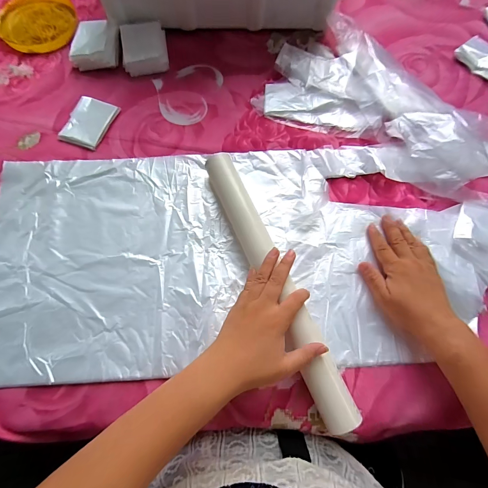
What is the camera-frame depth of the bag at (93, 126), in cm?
43.2
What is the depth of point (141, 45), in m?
0.46
